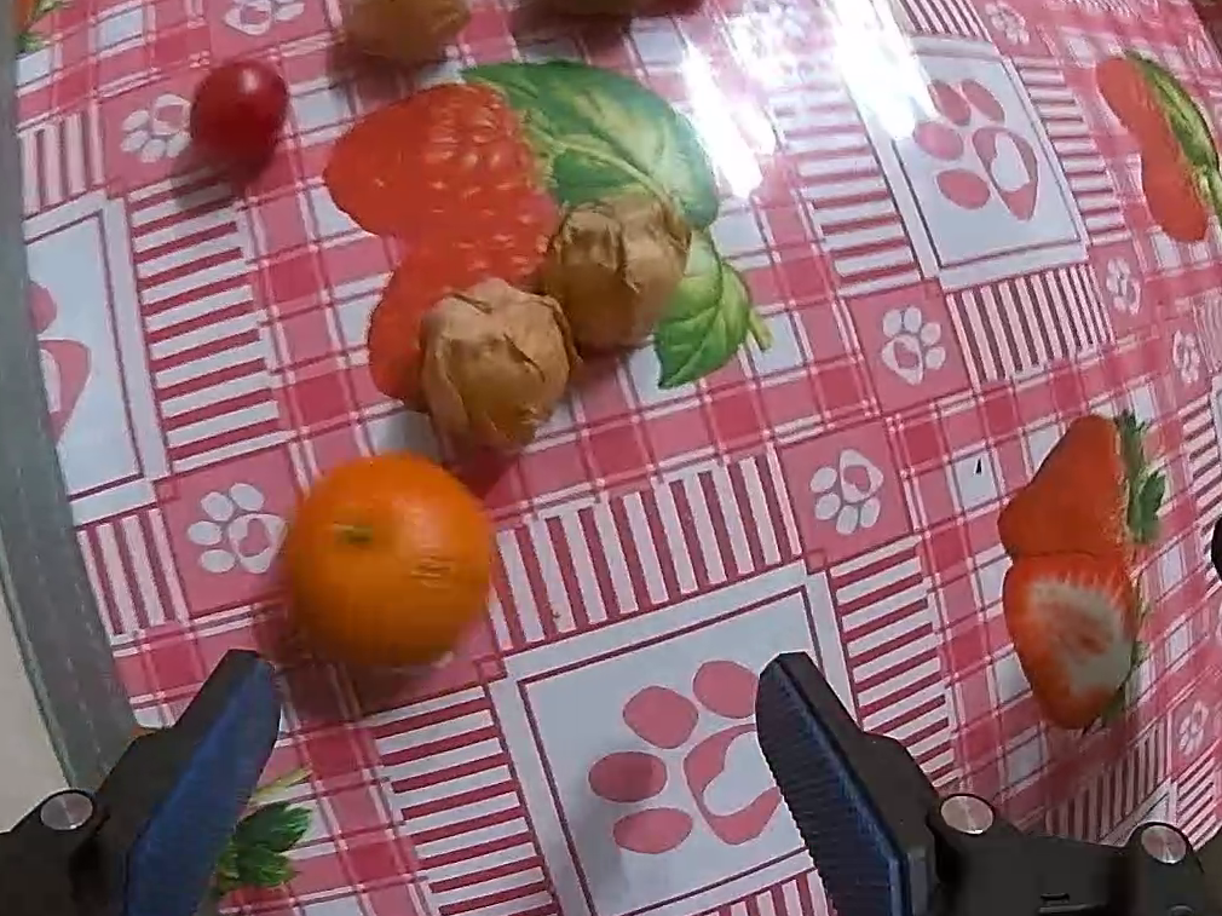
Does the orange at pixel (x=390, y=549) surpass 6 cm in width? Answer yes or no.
No

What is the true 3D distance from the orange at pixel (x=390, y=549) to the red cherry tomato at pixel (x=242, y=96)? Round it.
Best guess: 9 cm.

